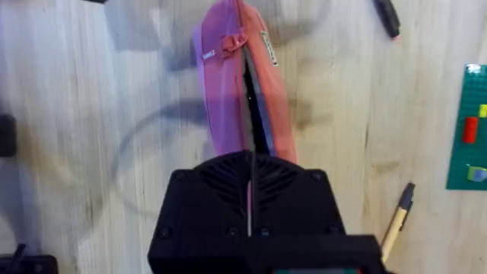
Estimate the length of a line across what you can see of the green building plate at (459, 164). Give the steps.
Real span: about 16.0 cm
Edges: (466, 66), (466, 189)
Span in the image = 189 - 66 = 123 px
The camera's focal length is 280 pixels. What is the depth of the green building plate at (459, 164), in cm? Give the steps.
Distance from the camera = focal length * real span / span in the image = 280 * 16.0 / 123 = 36.4 cm
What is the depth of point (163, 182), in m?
0.333
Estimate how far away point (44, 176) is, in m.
0.320
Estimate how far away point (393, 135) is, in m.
0.349
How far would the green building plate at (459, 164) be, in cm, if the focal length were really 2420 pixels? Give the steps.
Distance from the camera = focal length * real span / span in the image = 2420 * 16.0 / 123 = 314.8 cm
